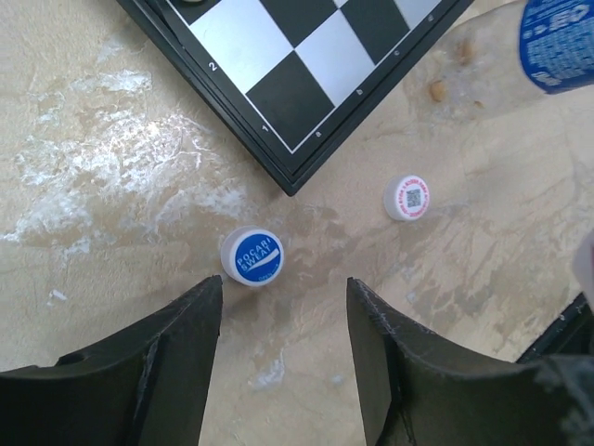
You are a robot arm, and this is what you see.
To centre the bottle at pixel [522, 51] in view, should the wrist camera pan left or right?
Right
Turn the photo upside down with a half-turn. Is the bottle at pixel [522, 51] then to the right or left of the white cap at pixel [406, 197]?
Left
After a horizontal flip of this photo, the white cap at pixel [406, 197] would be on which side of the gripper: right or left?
Left
